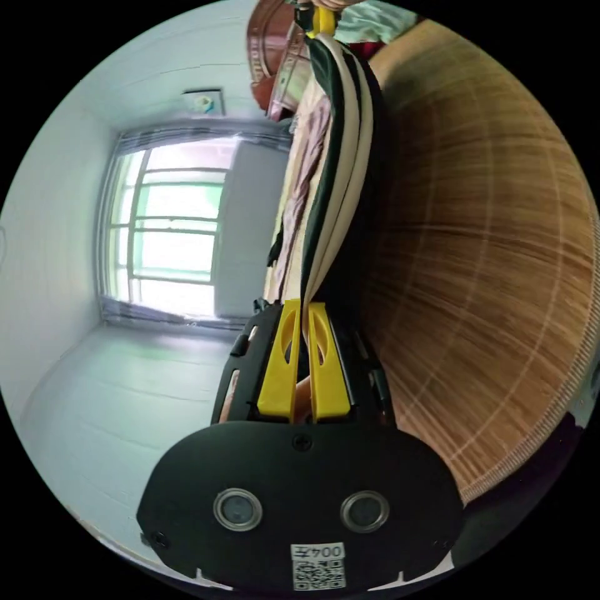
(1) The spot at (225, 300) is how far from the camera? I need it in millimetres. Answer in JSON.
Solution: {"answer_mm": 2523}
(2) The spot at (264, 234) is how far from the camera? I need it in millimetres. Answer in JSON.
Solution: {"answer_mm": 2289}
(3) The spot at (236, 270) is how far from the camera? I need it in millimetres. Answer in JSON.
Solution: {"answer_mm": 2404}
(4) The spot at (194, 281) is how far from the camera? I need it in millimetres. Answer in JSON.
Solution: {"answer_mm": 2416}
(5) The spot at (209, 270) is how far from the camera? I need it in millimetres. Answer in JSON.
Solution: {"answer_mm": 2403}
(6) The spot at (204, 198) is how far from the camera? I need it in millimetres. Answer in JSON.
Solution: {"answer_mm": 2006}
